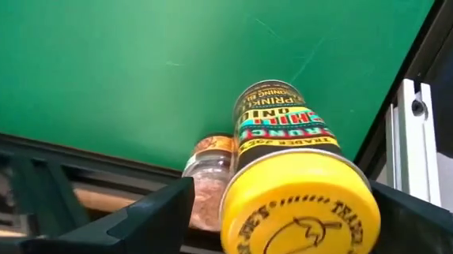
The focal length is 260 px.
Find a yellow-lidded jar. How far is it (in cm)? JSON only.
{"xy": [300, 213], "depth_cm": 7.5}
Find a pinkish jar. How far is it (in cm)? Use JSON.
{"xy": [210, 170], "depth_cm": 14.1}
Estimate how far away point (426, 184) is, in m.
0.147
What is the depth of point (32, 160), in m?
0.169
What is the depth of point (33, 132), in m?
0.180
